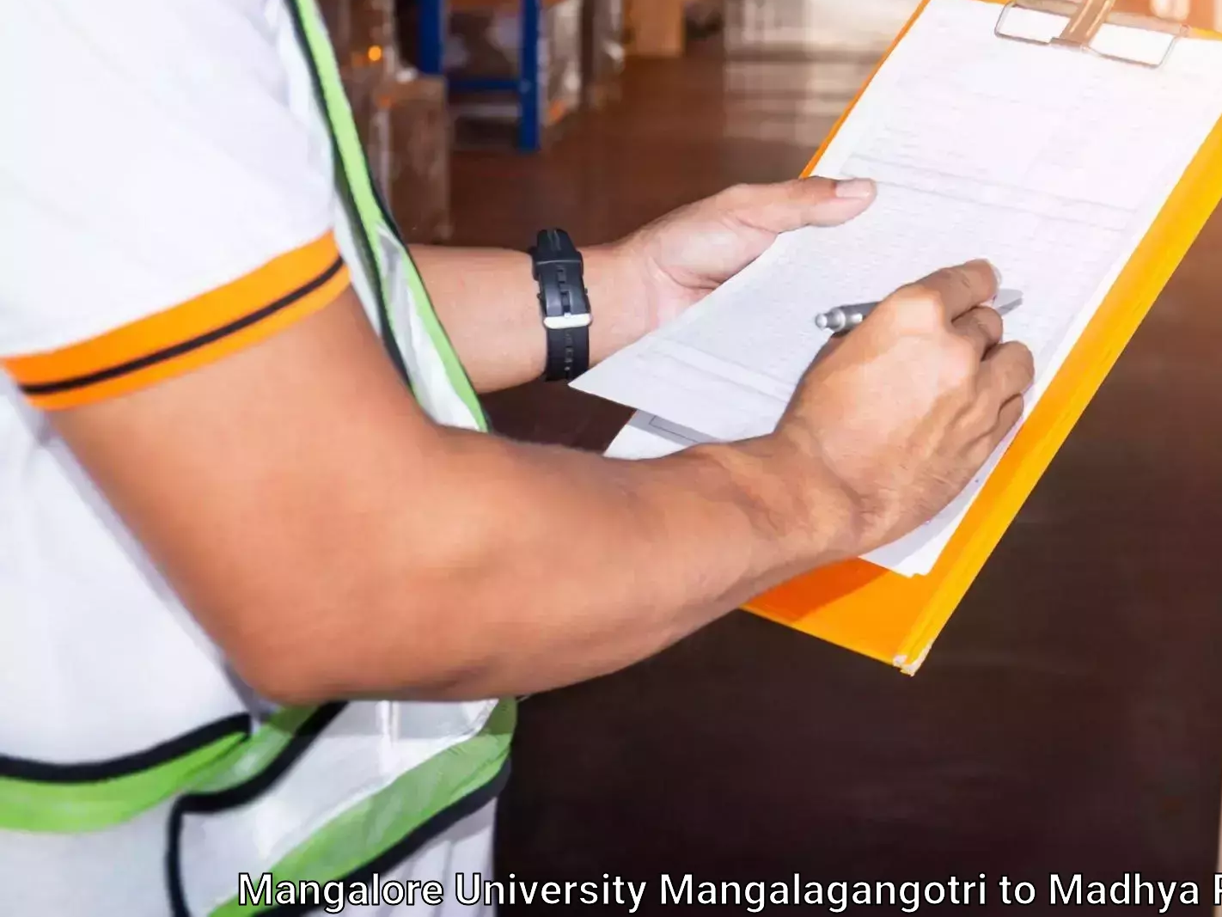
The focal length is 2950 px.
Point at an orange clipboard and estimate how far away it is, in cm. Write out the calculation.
Pixel: (1185, 214)
Opposite edges: (868, 651), (1217, 34)
Span in the image = sqrt((1217 - 868)^2 + (651 - 34)^2) = 709 px
True span ≈ 29.2 cm
Distance from the camera = focal length * true span / span in the image = 2950 * 29.2 / 709 = 121.5 cm
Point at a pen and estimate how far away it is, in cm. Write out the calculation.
Pixel: (859, 312)
Opposite edges: (814, 320), (1019, 298)
Span in the image = sqrt((1019 - 814)^2 + (320 - 298)^2) = 206 px
True span ≈ 8.7 cm
Distance from the camera = focal length * true span / span in the image = 2950 * 8.7 / 206 = 124.6 cm
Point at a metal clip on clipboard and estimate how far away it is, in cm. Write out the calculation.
Pixel: (1090, 21)
Opposite edges: (1002, 9), (1183, 34)
Span in the image = sqrt((1183 - 1002)^2 + (34 - 9)^2) = 183 px
True span ≈ 8.4 cm
Distance from the camera = focal length * true span / span in the image = 2950 * 8.4 / 183 = 135.4 cm
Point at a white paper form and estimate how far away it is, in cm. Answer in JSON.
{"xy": [949, 204], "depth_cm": 131.9}
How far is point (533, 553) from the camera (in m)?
1.03
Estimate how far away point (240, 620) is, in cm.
98.8
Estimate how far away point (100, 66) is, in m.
0.93
